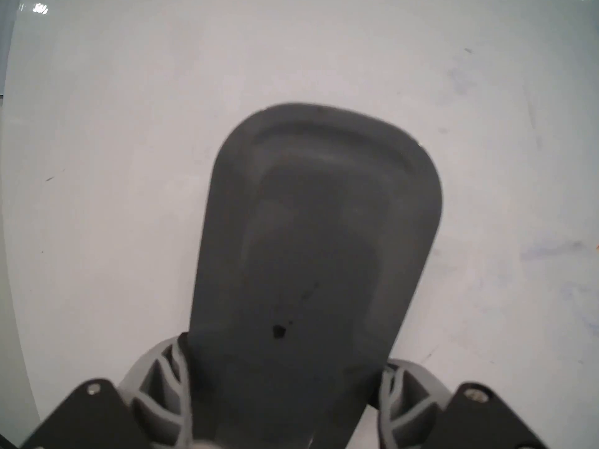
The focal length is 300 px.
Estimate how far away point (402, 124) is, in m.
0.084
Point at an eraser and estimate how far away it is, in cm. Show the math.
Location: (304, 287)
Opposite edges: (196, 268), (405, 315)
Apparent size = √((405 − 196)² + (315 − 268)²) = 214 px
Actual size ≈ 6.5 cm
Distance = focal length × actual size / apparent size = 300 × 6.5 / 214 = 9.1 cm
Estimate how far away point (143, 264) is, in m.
0.116
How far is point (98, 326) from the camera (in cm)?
13.1
